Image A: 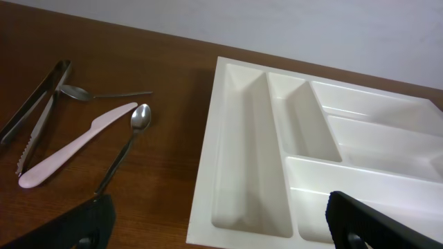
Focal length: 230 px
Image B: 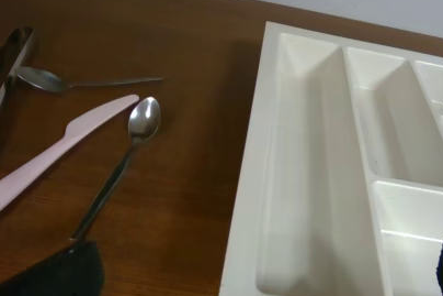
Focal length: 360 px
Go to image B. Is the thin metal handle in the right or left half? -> left
